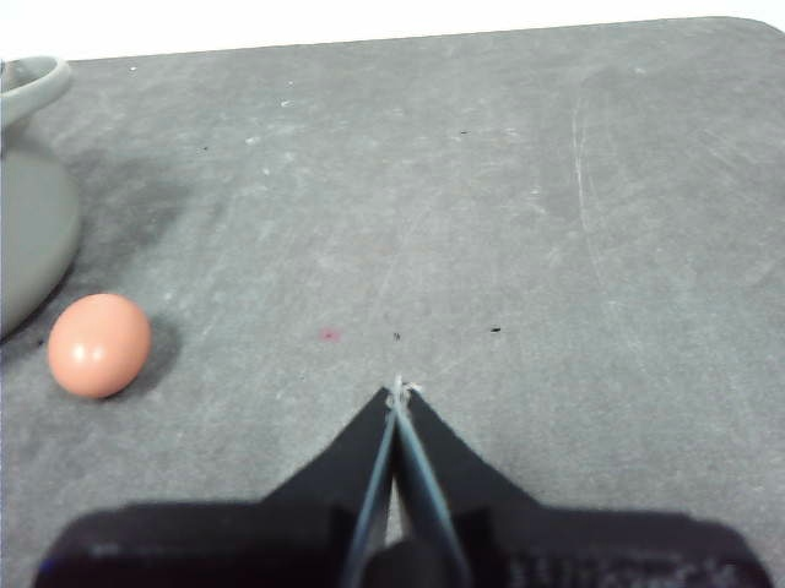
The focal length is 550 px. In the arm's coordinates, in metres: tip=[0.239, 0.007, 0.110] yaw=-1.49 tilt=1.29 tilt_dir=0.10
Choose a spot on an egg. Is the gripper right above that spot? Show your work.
Egg: pixel (99, 344)
Spot straight below the gripper: below the image
Offset right in the image ≈ -0.140 m
Offset up in the image ≈ 0.095 m
Image right, in the arm's axes = (cos(yaw), sin(yaw)) = (cos(-1.49), sin(-1.49)) = (0.081, -0.997)
Image up, in the arm's axes = (-sin(yaw), cos(yaw)) = (0.997, 0.081)
Move = offset right · image right + offset up · image up = -0.140 · (0.081, -0.997) + 0.095 · (0.997, 0.081) = (0.083, 0.147) m
Target = tip + move = (0.239, 0.007) + (0.083, 0.147) = (0.322, 0.154) m
Length of the move = √(0.083² + 0.147²) = 0.169 m
Lined up (within 0.02 m)? 0.169 ≥ 0.02, so no
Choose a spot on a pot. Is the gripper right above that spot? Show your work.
Pot: pixel (31, 233)
Spot straight below the gripper: below the image
Offset right in the image ≈ -0.197 m
Offset up in the image ≈ 0.158 m
Image right, in the arm's axes = (cos(yaw), sin(yaw)) = (cos(-1.49), sin(-1.49)) = (0.081, -0.997)
Image up, in the arm's axes = (-sin(yaw), cos(yaw)) = (0.997, 0.081)
Move = offset right · image right + offset up · image up = -0.197 · (0.081, -0.997) + 0.158 · (0.997, 0.081) = (0.142, 0.209) m
Target = tip + move = (0.239, 0.007) + (0.142, 0.209) = (0.381, 0.216) m
Length of the move = √(0.142² + 0.209²) = 0.253 m
Lined up (within 0.02 m)? 0.253 ≥ 0.02, so no
